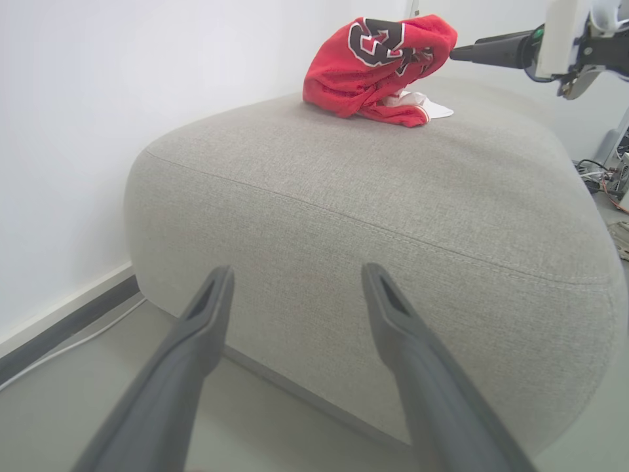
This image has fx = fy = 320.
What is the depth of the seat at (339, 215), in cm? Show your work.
Real span ≈ 48.8 cm
Edge pixels: (168, 133), (618, 349)
Span in the image = √((618 − 168)² + (349 − 133)²) = 499 px
Distance = focal length × real span ÷ span in the image = 320 × 48.8 ÷ 499 = 31.3 cm
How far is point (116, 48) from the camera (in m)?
0.450
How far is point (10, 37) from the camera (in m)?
0.342
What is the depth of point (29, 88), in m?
0.380
